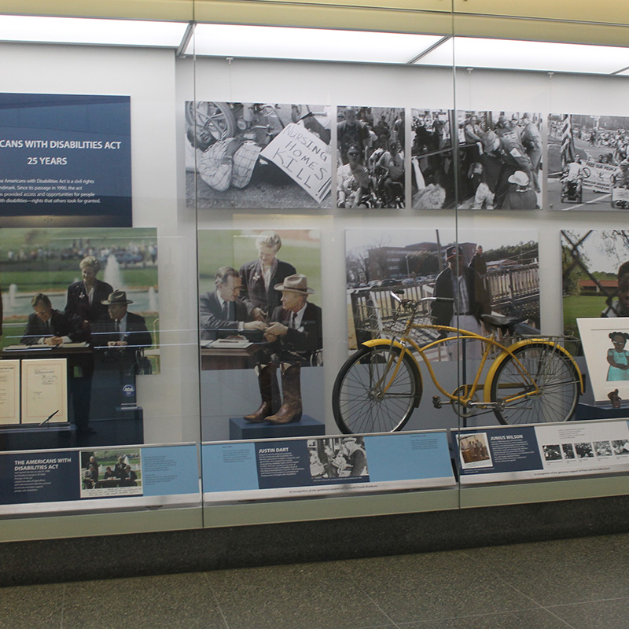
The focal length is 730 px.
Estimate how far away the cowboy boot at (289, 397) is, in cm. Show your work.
Opposite edges: (299, 364), (277, 424)
Actual span ≈ 32.6 cm
Apparent span = sqrt((299 - 277)^2 + (424 - 364)^2) = 64 px
Depth = focal length * actual span / apparent span = 730 * 32.6 / 64 = 371.8 cm
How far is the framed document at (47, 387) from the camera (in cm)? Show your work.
Opposite edges: (44, 358), (44, 422)
Actual span ≈ 29.2 cm
Apparent span = 422 - 358 = 64 px
Depth = focal length * actual span / apparent span = 730 * 29.2 / 64 = 333.1 cm
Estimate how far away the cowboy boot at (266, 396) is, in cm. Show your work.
Opposite edges: (275, 364), (256, 423)
Actual span ≈ 31.3 cm
Apparent span = sqrt((275 - 256)^2 + (423 - 364)^2) = 62 px
Depth = focal length * actual span / apparent span = 730 * 31.3 / 62 = 368.5 cm
